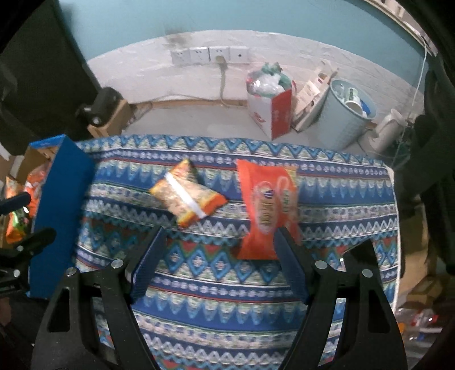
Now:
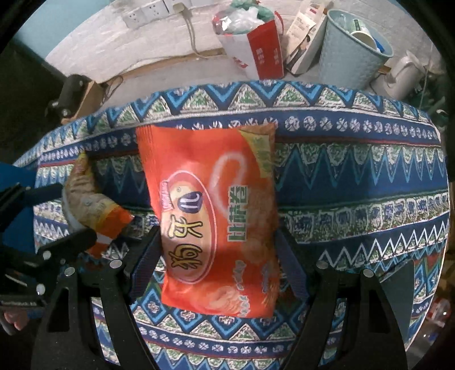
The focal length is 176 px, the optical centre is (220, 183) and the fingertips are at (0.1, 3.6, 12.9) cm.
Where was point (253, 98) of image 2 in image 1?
[288, 153]
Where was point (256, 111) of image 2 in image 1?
[289, 159]
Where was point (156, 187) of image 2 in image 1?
[250, 187]
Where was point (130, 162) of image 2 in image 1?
[220, 173]
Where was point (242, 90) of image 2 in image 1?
[283, 148]
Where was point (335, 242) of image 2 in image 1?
[323, 223]
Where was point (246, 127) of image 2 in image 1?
[286, 166]
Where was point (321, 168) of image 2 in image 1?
[315, 187]
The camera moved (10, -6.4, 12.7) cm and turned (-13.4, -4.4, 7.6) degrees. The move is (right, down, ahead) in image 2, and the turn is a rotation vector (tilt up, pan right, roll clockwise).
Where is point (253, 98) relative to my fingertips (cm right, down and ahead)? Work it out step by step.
In image 1: (288, 153)
Lens distortion: too large to triangulate
Depth by eye ≈ 12.3 cm
Right of the camera ≈ 2.6 cm
Down from the camera ≈ -6.6 cm
Offset = (right, down, depth) - fingertips = (2.6, -6.6, 12.3) - (0.1, 3.6, 12.9) = (2.5, -10.2, -0.6) cm
Is that point where the fingertips would close? no
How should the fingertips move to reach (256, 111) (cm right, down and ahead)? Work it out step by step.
In image 1: (289, 159)
Lens distortion: too large to triangulate
Depth by eye ≈ 12.3 cm
Right of the camera ≈ 2.8 cm
Down from the camera ≈ -5.5 cm
Offset = (right, down, depth) - fingertips = (2.8, -5.5, 12.3) - (0.1, 3.6, 12.9) = (2.7, -9.1, -0.6) cm
Is that point where the fingertips would close? no
